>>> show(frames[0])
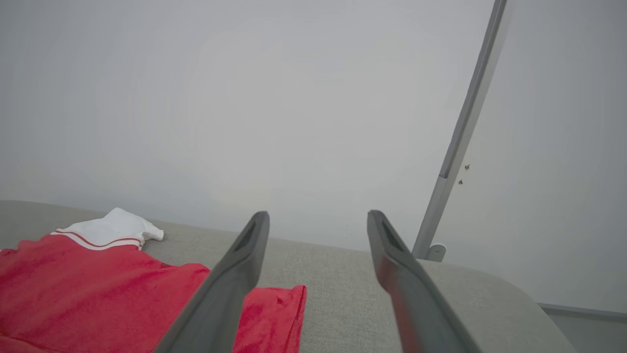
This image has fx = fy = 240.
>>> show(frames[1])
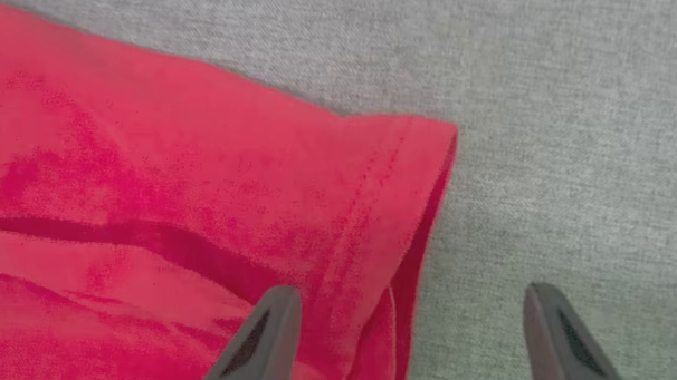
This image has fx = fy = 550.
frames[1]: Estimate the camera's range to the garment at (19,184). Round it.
16cm.

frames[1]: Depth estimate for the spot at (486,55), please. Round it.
17cm.

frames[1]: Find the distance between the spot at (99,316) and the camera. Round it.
16cm.

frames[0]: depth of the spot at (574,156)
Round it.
52cm.

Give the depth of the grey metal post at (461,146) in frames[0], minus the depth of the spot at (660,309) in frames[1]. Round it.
37cm.

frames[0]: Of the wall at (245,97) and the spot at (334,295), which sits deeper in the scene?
The wall at (245,97).

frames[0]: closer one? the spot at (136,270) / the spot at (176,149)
The spot at (136,270).

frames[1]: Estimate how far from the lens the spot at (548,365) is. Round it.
8cm.

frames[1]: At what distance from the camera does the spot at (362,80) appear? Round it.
17cm.

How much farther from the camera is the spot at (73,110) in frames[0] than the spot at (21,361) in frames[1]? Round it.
36cm.

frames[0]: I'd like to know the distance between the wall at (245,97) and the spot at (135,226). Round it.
31cm.

